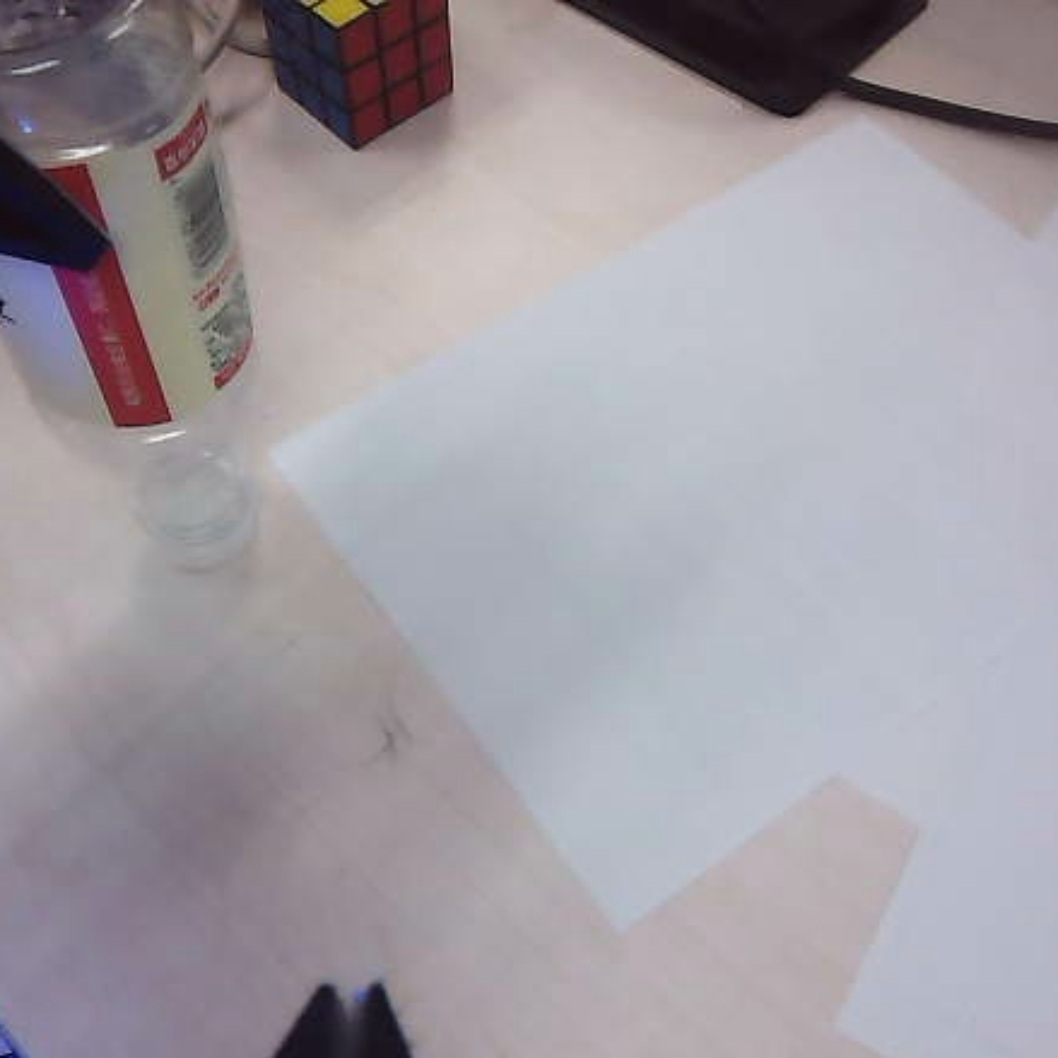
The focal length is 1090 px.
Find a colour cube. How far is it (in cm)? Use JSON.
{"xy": [365, 61], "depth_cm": 45.0}
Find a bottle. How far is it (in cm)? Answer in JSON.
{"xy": [128, 348], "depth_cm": 25.4}
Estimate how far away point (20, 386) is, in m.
0.43
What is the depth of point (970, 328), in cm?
41.7
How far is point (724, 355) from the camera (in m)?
0.42
